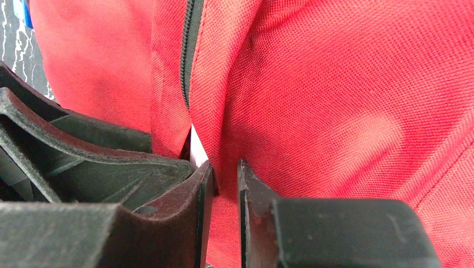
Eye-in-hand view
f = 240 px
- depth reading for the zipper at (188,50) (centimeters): 13
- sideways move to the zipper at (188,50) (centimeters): left: 2
